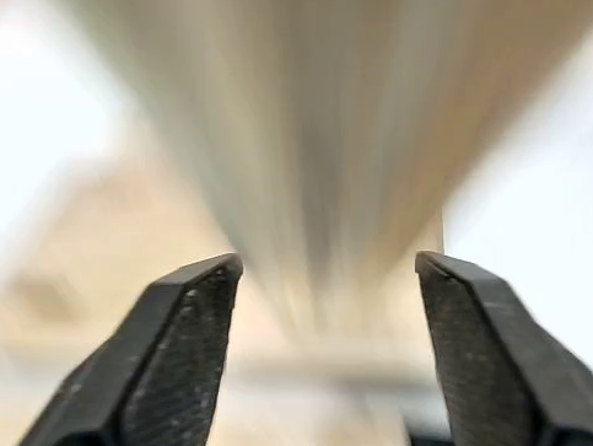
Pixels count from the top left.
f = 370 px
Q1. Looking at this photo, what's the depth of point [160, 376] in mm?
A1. 61

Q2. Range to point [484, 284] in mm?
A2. 68

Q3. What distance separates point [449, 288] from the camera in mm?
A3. 71

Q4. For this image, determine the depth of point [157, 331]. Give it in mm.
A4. 64

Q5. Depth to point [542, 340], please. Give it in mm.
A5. 58

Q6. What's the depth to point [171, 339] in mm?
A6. 65

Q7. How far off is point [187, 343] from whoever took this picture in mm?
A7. 70

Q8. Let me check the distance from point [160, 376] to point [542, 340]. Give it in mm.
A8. 62

